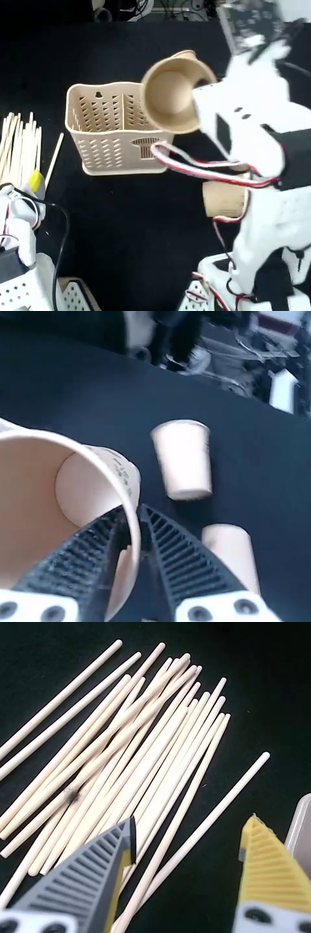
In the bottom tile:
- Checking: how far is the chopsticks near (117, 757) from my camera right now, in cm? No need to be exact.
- The camera is 20 cm from the chopsticks near (117, 757).
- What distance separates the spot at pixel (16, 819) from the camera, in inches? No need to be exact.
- Estimated at 7 in.
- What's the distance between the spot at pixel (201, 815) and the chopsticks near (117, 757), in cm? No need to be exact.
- Roughly 7 cm.
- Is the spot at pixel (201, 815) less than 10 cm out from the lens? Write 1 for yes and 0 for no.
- 0
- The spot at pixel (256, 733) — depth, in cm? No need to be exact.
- It's 24 cm away.
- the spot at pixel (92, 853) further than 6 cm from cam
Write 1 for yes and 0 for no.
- 1
